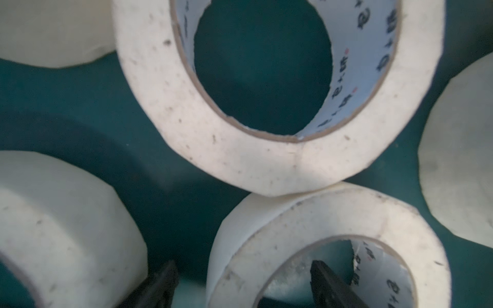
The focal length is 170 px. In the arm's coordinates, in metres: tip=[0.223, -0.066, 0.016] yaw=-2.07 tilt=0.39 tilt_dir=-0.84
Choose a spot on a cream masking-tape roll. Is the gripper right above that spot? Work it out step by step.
Cream masking-tape roll: at (386, 35)
Going straight down, the gripper lands at: (244, 257)
Offset right in the image ~ 0.053 m
Offset up in the image ~ 0.097 m
Image right, in the arm's axes = (cos(yaw), sin(yaw)) = (cos(-2.07), sin(-2.07)) = (-0.479, -0.878)
Image up, in the arm's axes = (-sin(yaw), cos(yaw)) = (0.878, -0.479)
Move = offset right * image right + offset up * image up = 0.053 * (-0.479, -0.878) + 0.097 * (0.878, -0.479) = (0.060, -0.093) m
New position = tip + move = (0.223, -0.066) + (0.060, -0.093) = (0.283, -0.159) m
Distance to move = sqrt(0.060**2 + (-0.093)**2) = 0.111 m
Lined up (within 0.02 m)? 0.111 >= 0.02, so no
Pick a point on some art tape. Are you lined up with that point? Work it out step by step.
Art tape: at (54, 33)
Going straight down, the gripper lands at: (244, 257)
Offset right in the image ~ -0.080 m
Offset up in the image ~ 0.102 m
Image right, in the arm's axes = (cos(yaw), sin(yaw)) = (cos(-2.07), sin(-2.07)) = (-0.479, -0.878)
Image up, in the arm's axes = (-sin(yaw), cos(yaw)) = (0.878, -0.479)
Move = offset right * image right + offset up * image up = -0.080 * (-0.479, -0.878) + 0.102 * (0.878, -0.479) = (0.128, 0.021) m
New position = tip + move = (0.223, -0.066) + (0.128, 0.021) = (0.351, -0.045) m
Distance to move = sqrt(0.128**2 + 0.021**2) = 0.130 m
Lined up (within 0.02 m)? 0.130 >= 0.02, so no
